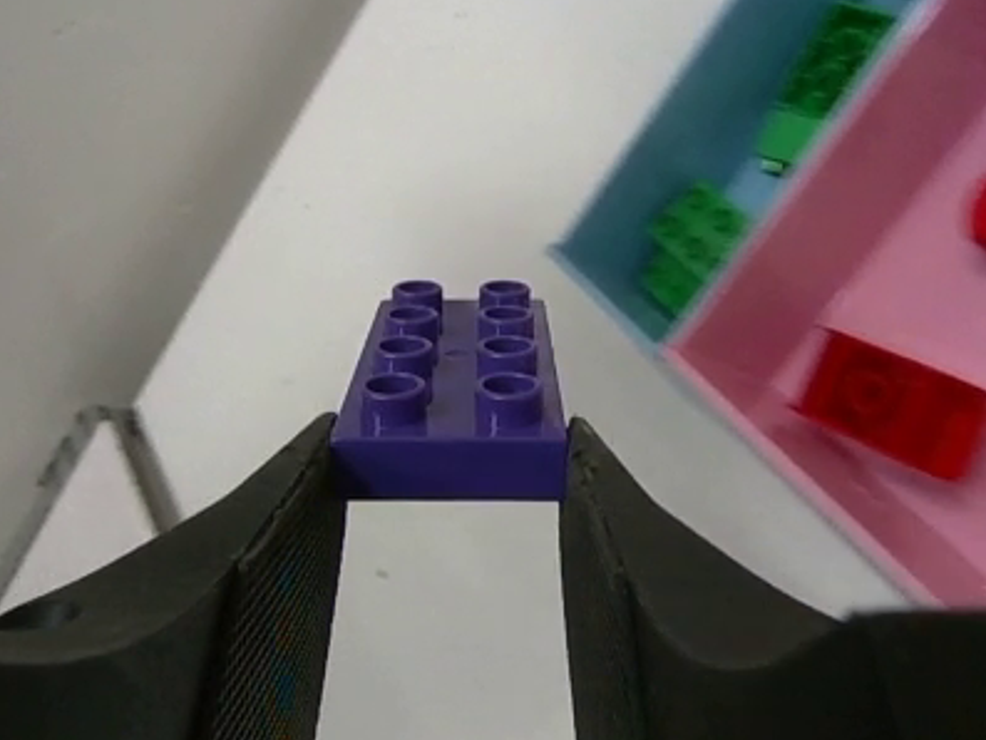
Query: In 'the purple brick near column 458, row 418 is ___ the camera than the red lego brick near column 872, row 393', which phrase, closer to or farther from, would make the sentence wrong?
Result: farther from
Query: If a portrait-mode effect kept the foreground crisp and blurred the background, which of the purple brick near column 458, row 418 or the red lego brick near column 872, row 393 would end up blurrier?
Result: the red lego brick
Query: For a viewer looking at a mirror reflection of this photo, which item sits on the right-hand side, the red lego brick near column 872, row 393 or the purple brick near column 458, row 418?
Result: the purple brick
Query: Picture this frame reflected across its vertical center line. On which side of the red lego brick near column 872, row 393, left or right, does the purple brick near column 458, row 418 land?
Result: right
